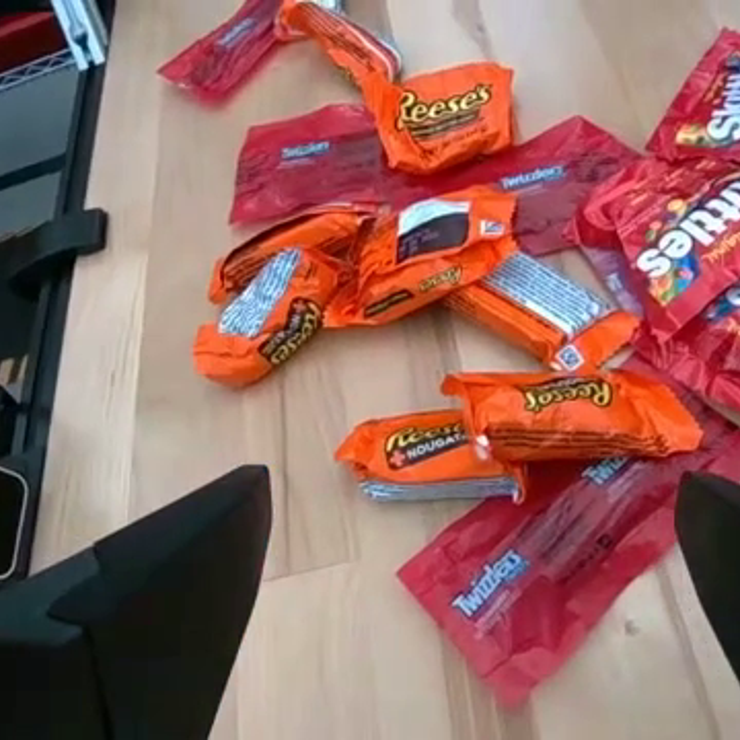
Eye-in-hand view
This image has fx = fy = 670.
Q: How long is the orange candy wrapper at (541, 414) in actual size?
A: 0.072 meters
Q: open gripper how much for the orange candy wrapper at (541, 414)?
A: 0.026 meters
